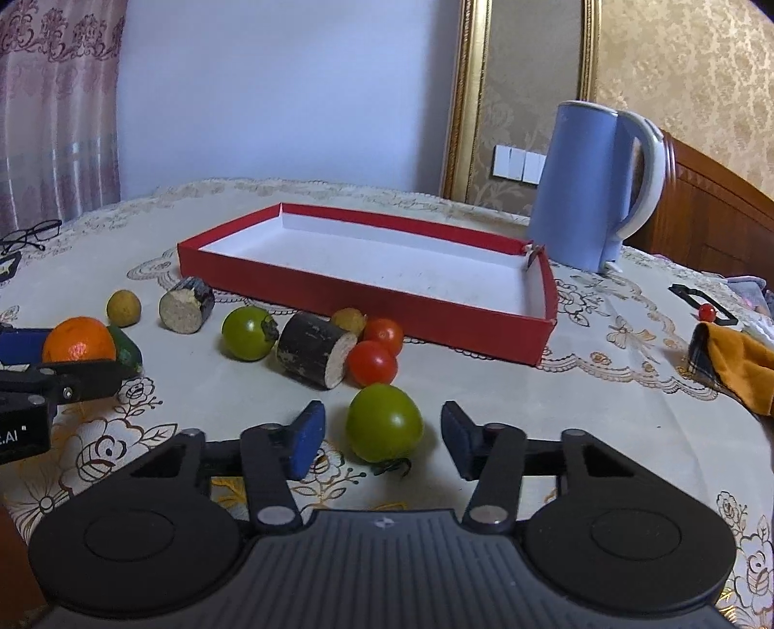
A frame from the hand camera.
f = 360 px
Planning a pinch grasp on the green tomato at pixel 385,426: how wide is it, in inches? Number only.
1.3

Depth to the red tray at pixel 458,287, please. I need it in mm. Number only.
328

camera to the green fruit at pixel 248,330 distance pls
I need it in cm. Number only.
20.1

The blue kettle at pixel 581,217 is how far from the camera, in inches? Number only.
16.1

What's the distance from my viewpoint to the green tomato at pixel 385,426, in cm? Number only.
14.4

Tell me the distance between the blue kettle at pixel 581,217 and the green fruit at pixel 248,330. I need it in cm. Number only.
42.2

